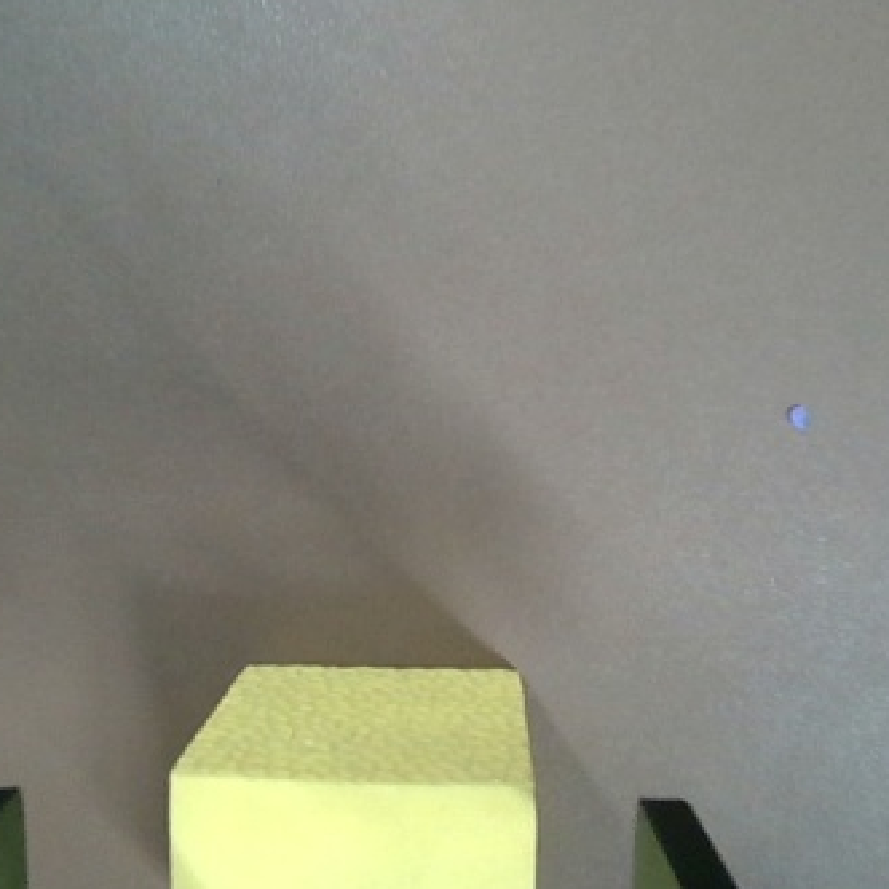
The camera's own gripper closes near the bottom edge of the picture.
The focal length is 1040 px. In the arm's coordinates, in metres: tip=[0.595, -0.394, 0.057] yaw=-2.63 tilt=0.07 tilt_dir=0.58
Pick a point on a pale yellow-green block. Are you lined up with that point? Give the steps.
Pale yellow-green block: at (349, 807)
Going straight down, the gripper lands at: (332, 847)
Offset right in the picture ≈ 0.003 m
Offset up in the picture ≈ 0.007 m
Picture right, in the arm's axes = (cos(yaw), sin(yaw)) = (cos(-2.63), sin(-2.63)) = (-0.872, -0.490)
Picture up, in the arm's axes = (-sin(yaw), cos(yaw)) = (0.490, -0.872)
Move = offset right * picture right + offset up * picture up = 0.003 * (-0.872, -0.490) + 0.007 * (0.490, -0.872) = (0.001, -0.008) m
New position = tip + move = (0.595, -0.394) + (0.001, -0.008) = (0.596, -0.402) m
Length of the move = sqrt(0.001^2 + (-0.008)^2) = 0.008 m
Lined up (within 0.02 m)? 0.008 < 0.02, so yes
